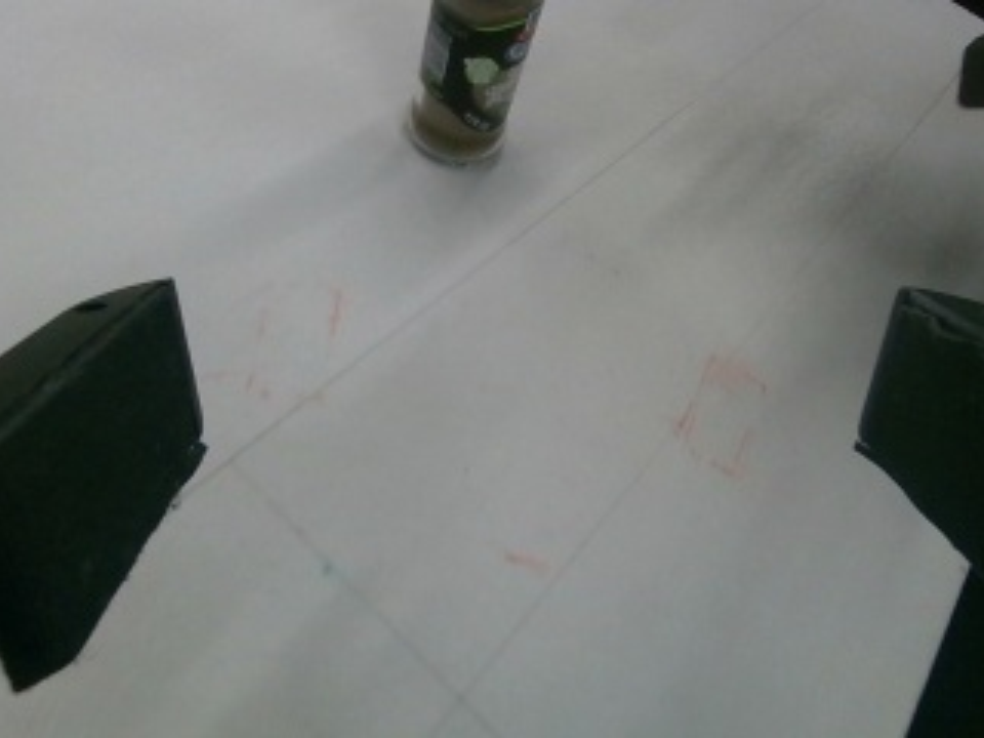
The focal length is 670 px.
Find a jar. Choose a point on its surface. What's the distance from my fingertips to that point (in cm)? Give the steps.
Where the fingertips would meet: at (518, 340), depth ≈ 10.8 cm
Jar: at (468, 84), depth ≈ 23.7 cm
Ahead = object depth - fingertip depth = 23.7 - 10.8 = 12.9 cm
Right of the fingertips ≈ -1.2 cm
Down from the fingertips ≈ -9.7 cm
Total distance = √(ahead² + right² + down²) = √(12.9² + (-1.2)² + (-9.7)²) = 16.2 cm
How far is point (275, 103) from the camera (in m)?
0.266
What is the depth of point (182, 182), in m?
0.236
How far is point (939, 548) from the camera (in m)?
0.237
